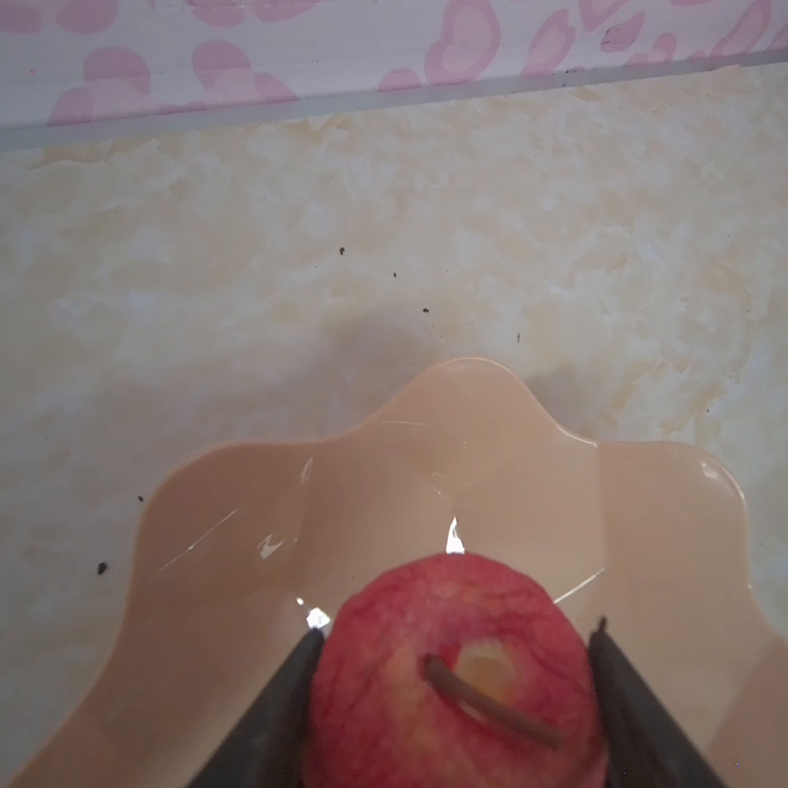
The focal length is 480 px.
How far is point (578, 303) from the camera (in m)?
0.28
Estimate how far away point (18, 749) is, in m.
0.15
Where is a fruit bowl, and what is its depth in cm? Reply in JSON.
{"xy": [275, 527], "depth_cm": 15.7}
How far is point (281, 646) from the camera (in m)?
0.16
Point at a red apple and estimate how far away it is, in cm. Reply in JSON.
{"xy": [402, 748], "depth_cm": 6.8}
